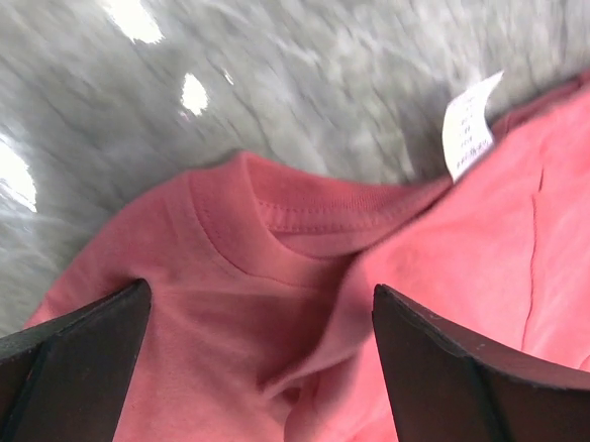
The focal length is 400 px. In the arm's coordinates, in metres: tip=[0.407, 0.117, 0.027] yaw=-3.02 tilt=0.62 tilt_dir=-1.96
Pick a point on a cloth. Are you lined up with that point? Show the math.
Cloth: at (262, 256)
Going straight down, the gripper lands at: (253, 285)
Gap right in the image ≈ 0.003 m
Gap up in the image ≈ 0.012 m
Image right, in the arm's axes = (cos(yaw), sin(yaw)) = (cos(-3.02), sin(-3.02)) = (-0.993, -0.121)
Image up, in the arm's axes = (-sin(yaw), cos(yaw)) = (0.121, -0.993)
Move = gap right · image right + gap up · image up = 0.003 · (-0.993, -0.121) + 0.012 · (0.121, -0.993) = (-0.002, -0.012) m
Target = tip + move = (0.407, 0.117) + (-0.002, -0.012) = (0.405, 0.105) m
Length of the move = √((-0.002)² + (-0.012)²) = 0.012 m
Lined up (within 0.02 m)? 0.012 < 0.02, so yes
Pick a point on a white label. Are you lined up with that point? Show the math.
White label: at (467, 133)
Going straight down, the gripper lands at: (253, 285)
Gap right in the image ≈ 0.089 m
Gap up in the image ≈ 0.056 m
Image right, in the arm's axes = (cos(yaw), sin(yaw)) = (cos(-3.02), sin(-3.02)) = (-0.993, -0.121)
Image up, in the arm's axes = (-sin(yaw), cos(yaw)) = (0.121, -0.993)
Move = gap right · image right + gap up · image up = 0.089 · (-0.993, -0.121) + 0.056 · (0.121, -0.993) = (-0.082, -0.066) m
Target = tip + move = (0.407, 0.117) + (-0.082, -0.066) = (0.325, 0.051) m
Length of the move = √((-0.082)² + (-0.066)²) = 0.105 m
Lined up (within 0.02 m)? 0.105 ≥ 0.02, so no
